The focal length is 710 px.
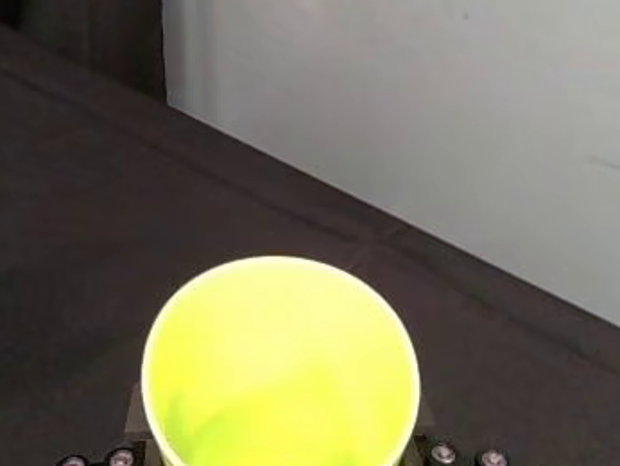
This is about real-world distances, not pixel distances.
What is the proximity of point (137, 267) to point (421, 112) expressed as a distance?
429 mm

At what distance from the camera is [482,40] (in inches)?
26.57

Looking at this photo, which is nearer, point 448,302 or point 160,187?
point 448,302

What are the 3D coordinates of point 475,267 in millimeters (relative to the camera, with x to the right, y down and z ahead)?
(99, 20, 444)

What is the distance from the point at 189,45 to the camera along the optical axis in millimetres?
969

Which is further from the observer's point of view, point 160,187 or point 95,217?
point 160,187

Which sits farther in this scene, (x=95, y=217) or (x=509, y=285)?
(x=95, y=217)

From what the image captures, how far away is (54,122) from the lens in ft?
1.841

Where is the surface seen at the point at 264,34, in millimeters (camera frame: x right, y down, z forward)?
(-57, -246, 862)

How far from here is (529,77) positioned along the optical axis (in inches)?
26.08

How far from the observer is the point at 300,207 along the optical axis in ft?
1.595

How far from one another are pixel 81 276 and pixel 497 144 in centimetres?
45.6

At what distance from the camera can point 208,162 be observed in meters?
0.525

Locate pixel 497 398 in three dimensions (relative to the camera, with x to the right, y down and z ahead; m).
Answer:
(0.091, 0.081, 0.364)

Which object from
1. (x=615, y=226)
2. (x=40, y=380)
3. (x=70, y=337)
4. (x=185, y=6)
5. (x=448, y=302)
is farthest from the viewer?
(x=185, y=6)

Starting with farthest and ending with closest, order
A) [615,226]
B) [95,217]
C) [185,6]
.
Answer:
[185,6], [615,226], [95,217]

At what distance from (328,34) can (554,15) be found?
10.23 inches

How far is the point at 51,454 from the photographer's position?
315 millimetres

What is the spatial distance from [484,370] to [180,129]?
0.309 meters

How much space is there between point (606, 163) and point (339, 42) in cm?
30.6

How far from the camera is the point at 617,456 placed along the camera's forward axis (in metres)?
0.343

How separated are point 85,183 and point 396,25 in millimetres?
389

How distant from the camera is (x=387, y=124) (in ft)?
2.611
